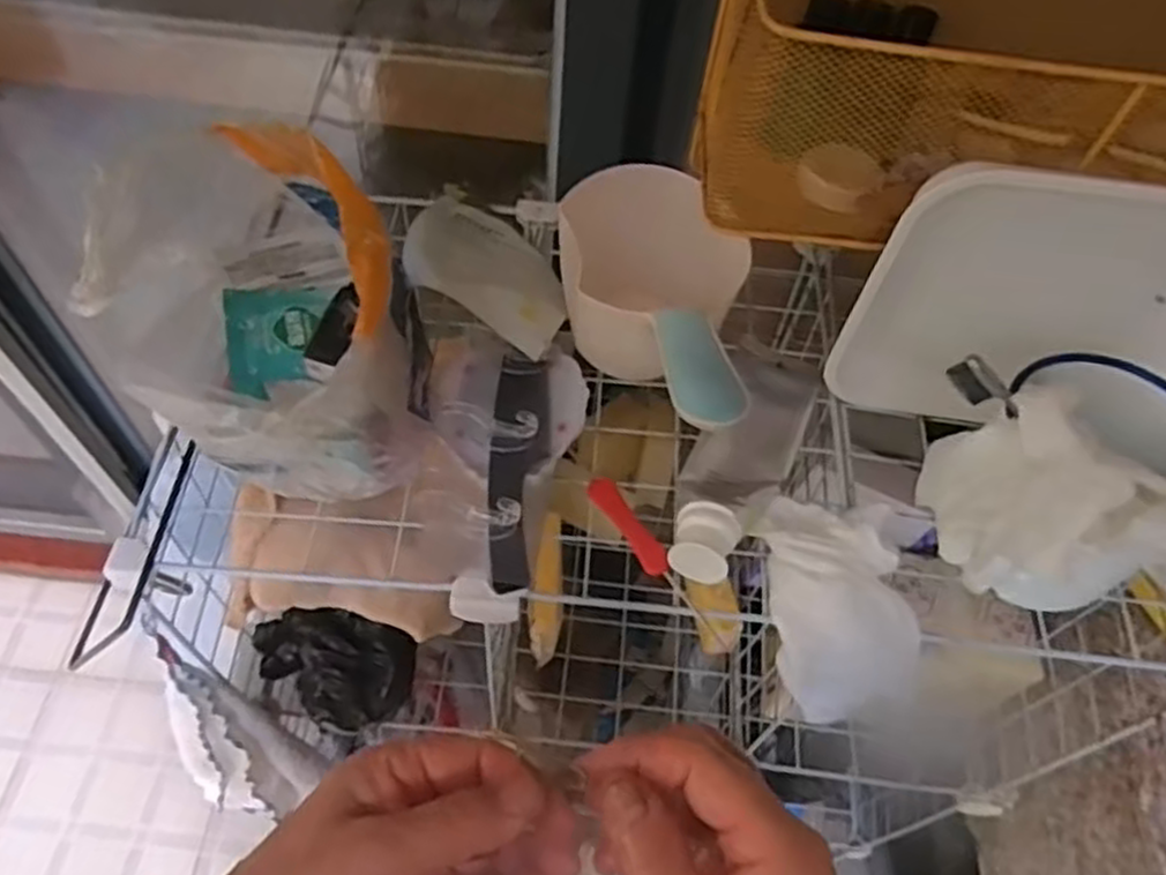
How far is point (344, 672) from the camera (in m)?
0.63
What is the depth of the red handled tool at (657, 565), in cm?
45.9
